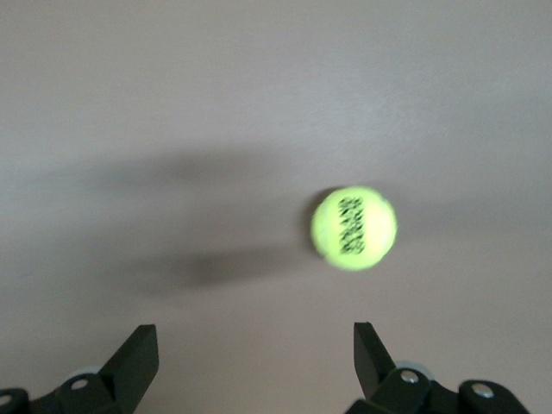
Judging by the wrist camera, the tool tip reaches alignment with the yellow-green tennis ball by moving up.
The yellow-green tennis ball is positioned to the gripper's right.
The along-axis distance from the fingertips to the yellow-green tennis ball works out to 9.8 cm.
